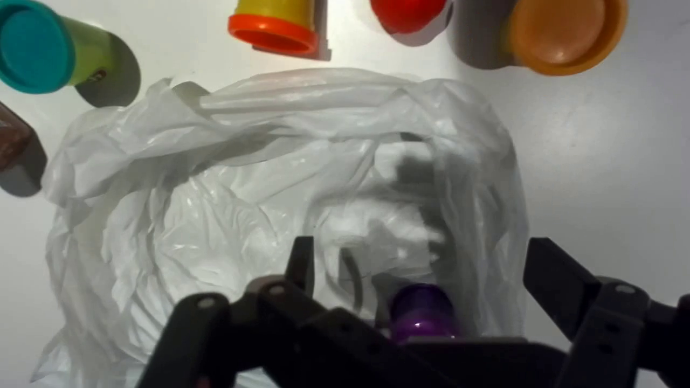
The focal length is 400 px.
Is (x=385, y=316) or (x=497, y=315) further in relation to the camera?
(x=385, y=316)

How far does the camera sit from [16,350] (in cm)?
35.9

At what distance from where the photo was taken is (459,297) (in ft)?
0.922

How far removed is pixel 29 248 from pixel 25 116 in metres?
0.109

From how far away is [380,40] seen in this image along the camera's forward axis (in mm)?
249

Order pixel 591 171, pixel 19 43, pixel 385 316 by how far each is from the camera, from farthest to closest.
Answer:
1. pixel 385 316
2. pixel 591 171
3. pixel 19 43

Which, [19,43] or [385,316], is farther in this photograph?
[385,316]

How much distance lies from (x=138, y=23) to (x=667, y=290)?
0.406 m

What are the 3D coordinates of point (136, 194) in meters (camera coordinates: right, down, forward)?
(-0.143, -0.001, 0.271)

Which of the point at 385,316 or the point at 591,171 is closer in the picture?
the point at 591,171

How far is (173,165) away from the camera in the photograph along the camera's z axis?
0.271m

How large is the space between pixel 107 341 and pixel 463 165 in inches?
11.02

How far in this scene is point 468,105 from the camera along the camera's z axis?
0.679 ft

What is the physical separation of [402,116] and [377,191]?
0.226ft

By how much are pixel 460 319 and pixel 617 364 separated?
203 mm

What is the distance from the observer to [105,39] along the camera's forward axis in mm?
258

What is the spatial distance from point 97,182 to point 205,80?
95mm

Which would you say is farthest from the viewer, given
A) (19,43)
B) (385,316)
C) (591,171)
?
(385,316)

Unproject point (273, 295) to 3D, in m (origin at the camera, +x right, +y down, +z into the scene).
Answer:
(-0.021, 0.028, 0.112)

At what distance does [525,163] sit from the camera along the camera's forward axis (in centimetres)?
26.2

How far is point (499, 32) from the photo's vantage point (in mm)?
241

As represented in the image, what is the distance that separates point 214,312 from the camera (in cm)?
10.3

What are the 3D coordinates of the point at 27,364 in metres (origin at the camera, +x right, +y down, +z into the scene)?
(-0.292, 0.154, 0.363)
